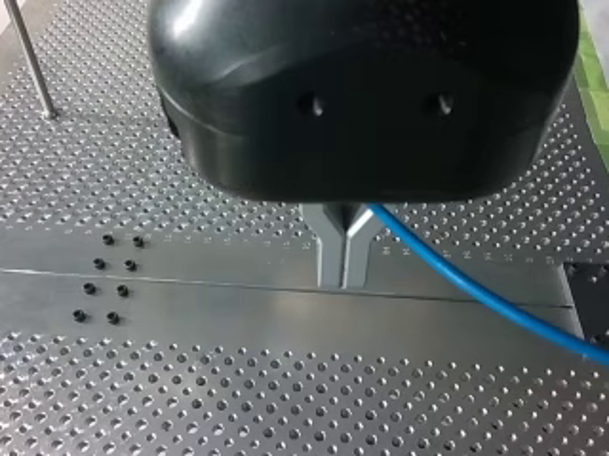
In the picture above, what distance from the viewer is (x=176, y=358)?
0.489 m

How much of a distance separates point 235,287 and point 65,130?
315 millimetres

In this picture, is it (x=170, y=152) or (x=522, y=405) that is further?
(x=170, y=152)

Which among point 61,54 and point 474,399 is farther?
point 61,54

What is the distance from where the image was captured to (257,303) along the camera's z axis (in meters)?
0.529

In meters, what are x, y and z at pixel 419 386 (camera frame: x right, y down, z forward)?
(0.095, 0.132, 0.477)

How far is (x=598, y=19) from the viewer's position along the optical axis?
88.9 cm

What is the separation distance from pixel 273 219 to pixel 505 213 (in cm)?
24.5

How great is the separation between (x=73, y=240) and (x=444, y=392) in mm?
379

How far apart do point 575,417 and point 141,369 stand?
357mm

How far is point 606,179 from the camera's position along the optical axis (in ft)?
2.136

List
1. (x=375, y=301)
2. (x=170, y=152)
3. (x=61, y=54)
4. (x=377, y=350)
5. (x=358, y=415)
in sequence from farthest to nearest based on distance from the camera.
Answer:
(x=61, y=54)
(x=170, y=152)
(x=375, y=301)
(x=377, y=350)
(x=358, y=415)

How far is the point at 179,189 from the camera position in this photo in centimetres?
62.7

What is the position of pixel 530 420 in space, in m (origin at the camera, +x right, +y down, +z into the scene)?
(0.180, 0.154, 0.459)

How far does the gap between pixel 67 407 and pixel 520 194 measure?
0.492 metres

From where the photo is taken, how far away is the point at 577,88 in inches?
30.18

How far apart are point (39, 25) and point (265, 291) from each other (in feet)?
1.901

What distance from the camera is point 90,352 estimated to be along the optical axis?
494 millimetres

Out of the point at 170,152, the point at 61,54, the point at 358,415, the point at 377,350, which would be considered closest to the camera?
the point at 358,415

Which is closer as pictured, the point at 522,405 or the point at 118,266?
the point at 522,405

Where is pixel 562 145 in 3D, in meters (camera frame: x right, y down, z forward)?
(0.303, -0.097, 0.688)

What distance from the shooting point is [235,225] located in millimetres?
593

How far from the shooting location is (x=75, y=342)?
496 mm
